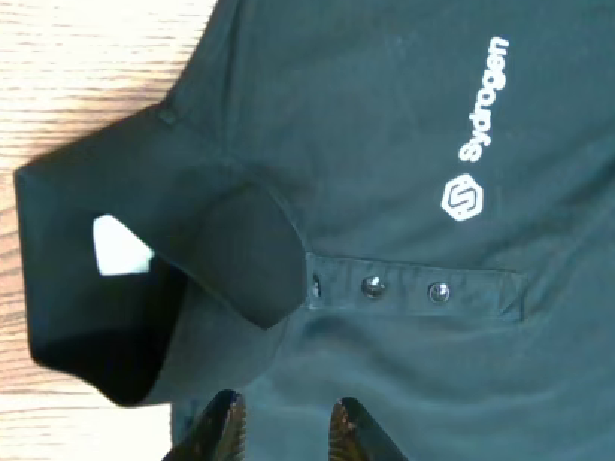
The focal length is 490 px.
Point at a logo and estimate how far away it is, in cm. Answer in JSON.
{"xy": [463, 190], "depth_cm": 26.6}
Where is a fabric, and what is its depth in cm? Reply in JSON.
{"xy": [433, 182], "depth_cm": 26.3}
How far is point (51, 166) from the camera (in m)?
0.233
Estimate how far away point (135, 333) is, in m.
0.265
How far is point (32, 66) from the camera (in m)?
0.228
